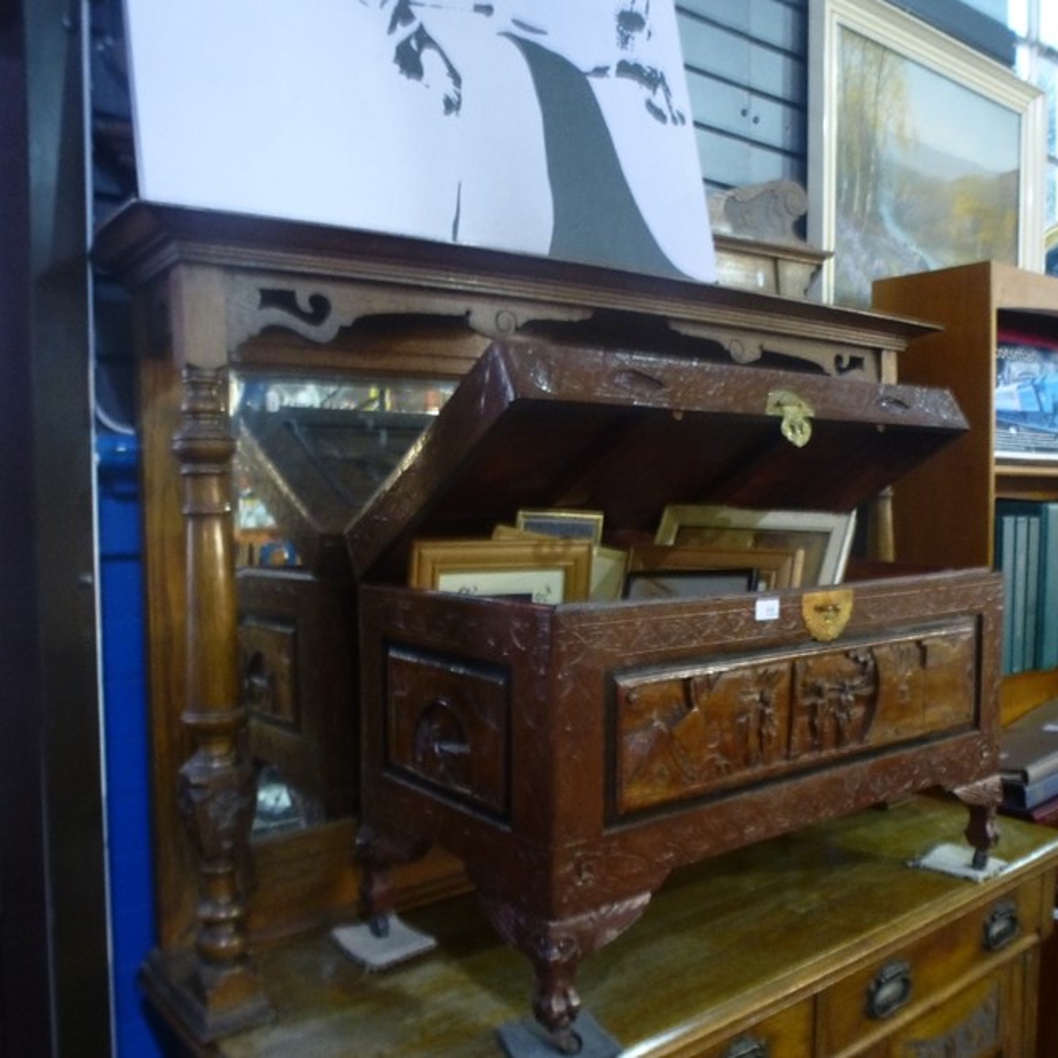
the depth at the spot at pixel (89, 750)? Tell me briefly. 1.52 m.
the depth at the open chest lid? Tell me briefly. 1.61 m.
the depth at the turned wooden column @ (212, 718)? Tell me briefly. 1.34 m.
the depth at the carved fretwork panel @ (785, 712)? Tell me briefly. 1.42 m.
